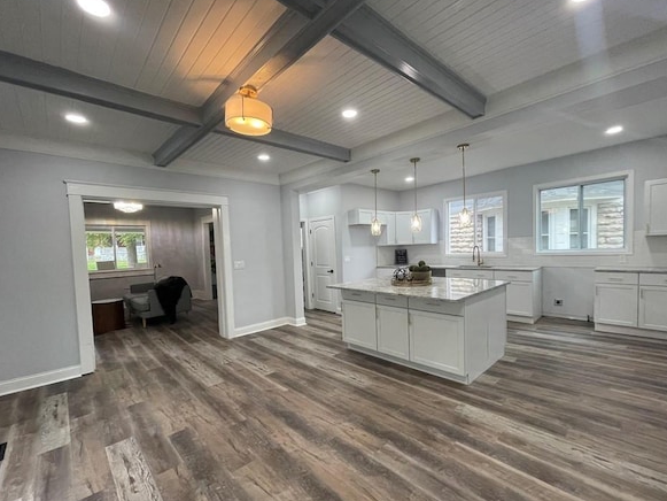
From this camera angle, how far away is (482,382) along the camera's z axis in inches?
113

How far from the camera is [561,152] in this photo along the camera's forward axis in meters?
4.55

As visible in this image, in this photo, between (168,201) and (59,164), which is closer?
(59,164)

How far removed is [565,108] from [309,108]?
2190 mm

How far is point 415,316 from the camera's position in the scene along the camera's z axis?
3.15 metres

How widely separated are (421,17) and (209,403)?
3.43 metres

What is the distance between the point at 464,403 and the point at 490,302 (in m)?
1.23

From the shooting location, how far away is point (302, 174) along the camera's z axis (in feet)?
16.2

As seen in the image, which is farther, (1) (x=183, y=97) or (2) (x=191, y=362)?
(2) (x=191, y=362)

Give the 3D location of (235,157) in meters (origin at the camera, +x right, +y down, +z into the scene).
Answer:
(-1.39, -1.32, 4.32)

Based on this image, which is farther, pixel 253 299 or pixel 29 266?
pixel 253 299

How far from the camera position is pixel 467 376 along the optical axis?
2.83 metres

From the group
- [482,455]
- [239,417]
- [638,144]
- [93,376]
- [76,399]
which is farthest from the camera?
[638,144]

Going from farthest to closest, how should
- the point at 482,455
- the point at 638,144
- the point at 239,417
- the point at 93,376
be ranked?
the point at 638,144
the point at 93,376
the point at 239,417
the point at 482,455

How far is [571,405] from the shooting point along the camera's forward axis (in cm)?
238

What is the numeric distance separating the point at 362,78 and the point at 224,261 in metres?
3.47

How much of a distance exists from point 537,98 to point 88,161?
4.90m

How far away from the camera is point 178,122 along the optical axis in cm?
280

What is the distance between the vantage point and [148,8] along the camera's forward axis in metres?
1.70

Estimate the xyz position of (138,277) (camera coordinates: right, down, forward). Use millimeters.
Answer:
(-4965, 707, 7711)

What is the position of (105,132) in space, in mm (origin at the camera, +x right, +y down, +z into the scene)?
(-2516, -1292, 3399)

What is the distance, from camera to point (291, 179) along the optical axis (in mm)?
5188

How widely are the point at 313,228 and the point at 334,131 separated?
3.45 metres
